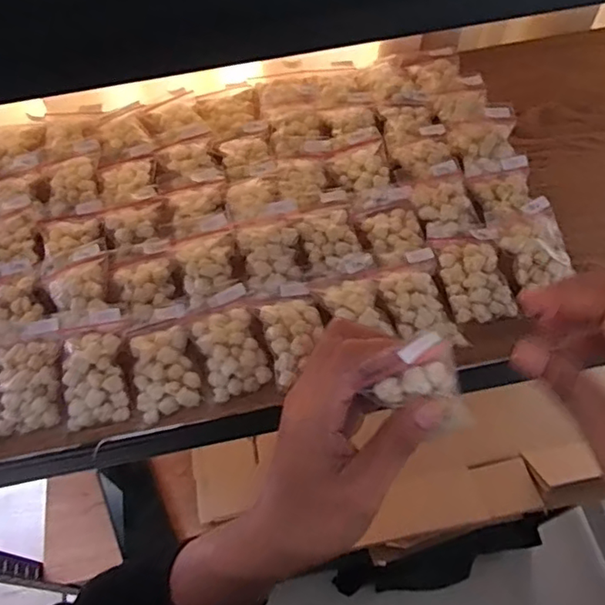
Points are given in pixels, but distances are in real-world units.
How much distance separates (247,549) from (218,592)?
4.2 cm

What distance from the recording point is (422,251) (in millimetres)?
379

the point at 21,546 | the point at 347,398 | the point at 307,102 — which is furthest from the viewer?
the point at 21,546

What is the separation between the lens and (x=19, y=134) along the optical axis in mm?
441

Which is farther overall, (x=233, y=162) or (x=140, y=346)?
(x=233, y=162)

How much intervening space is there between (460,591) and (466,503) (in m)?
0.75

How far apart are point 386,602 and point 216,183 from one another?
4.325 ft

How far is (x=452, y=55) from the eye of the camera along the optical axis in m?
0.49

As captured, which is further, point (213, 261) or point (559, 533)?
point (559, 533)

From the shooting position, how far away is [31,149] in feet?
1.45

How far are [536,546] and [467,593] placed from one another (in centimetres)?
21.5

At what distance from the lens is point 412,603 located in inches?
55.41

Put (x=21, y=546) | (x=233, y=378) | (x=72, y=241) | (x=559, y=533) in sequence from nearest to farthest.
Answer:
(x=233, y=378)
(x=72, y=241)
(x=21, y=546)
(x=559, y=533)

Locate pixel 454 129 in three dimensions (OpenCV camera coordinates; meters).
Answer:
(0.116, -0.132, 0.431)

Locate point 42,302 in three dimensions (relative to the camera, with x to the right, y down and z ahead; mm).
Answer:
(-174, 0, 370)

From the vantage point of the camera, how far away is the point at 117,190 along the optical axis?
0.41 meters

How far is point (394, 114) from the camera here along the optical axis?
450 millimetres

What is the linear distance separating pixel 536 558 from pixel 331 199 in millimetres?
1162

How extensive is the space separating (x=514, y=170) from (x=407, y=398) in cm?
22.2

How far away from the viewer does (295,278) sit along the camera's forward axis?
1.247 ft

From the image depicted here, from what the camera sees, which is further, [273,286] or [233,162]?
[233,162]

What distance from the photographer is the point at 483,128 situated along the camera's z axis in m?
0.43

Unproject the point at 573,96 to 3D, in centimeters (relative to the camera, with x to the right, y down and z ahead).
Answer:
(22.8, -17.3, 47.6)
